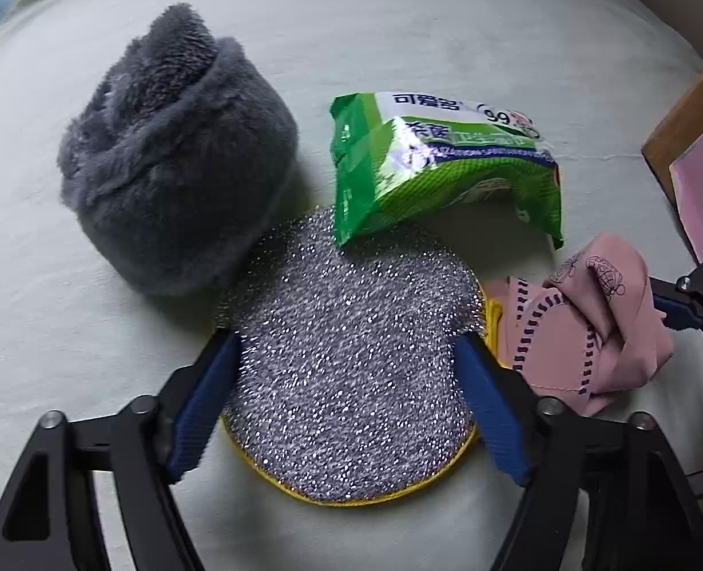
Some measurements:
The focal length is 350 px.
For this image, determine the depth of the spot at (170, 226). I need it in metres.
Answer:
Depth: 0.086 m.
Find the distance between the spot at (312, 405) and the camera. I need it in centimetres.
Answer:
9.8 cm.
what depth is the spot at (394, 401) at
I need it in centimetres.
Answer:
I'd estimate 10.0 cm.
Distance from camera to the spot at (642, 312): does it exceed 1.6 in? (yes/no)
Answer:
Yes
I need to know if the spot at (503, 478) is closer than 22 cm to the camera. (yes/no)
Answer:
Yes
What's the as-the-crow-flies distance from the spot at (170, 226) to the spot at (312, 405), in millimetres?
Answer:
Around 64 mm, point to point.
